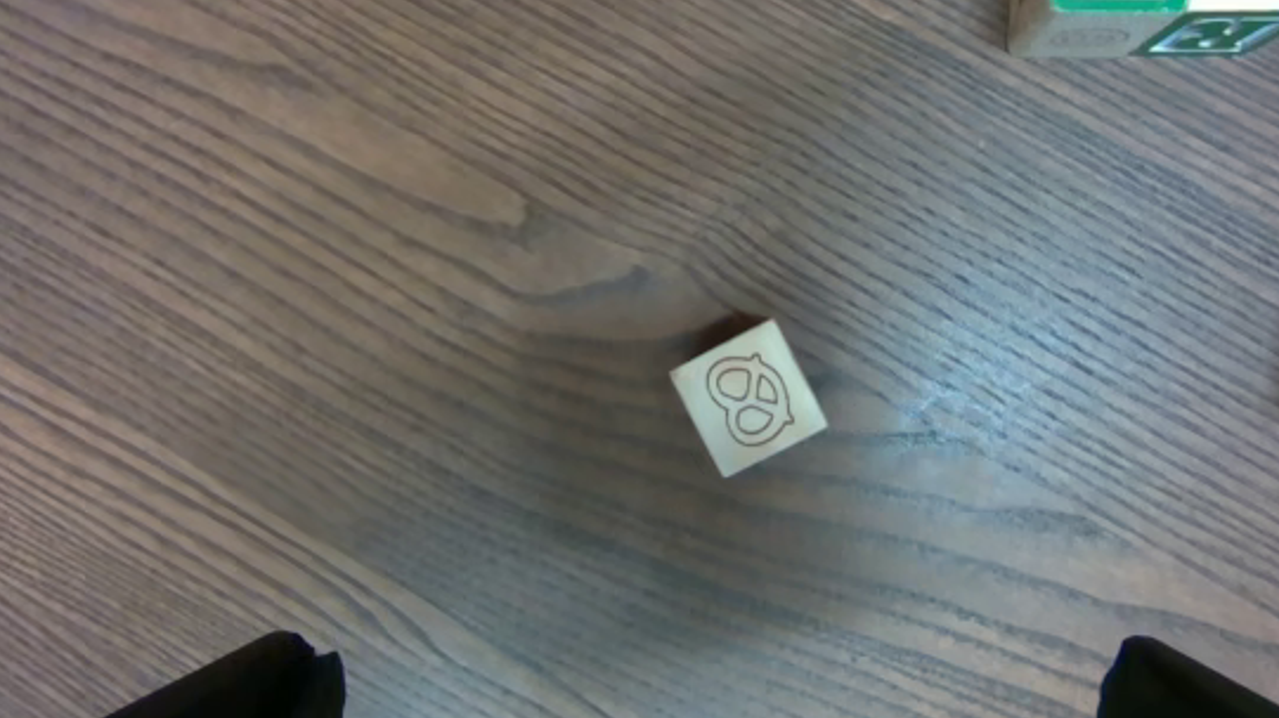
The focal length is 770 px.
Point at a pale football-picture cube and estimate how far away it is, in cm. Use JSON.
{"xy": [745, 393], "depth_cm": 19.0}
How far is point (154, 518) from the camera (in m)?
0.241
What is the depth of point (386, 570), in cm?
23.6
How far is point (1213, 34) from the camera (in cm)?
18.3
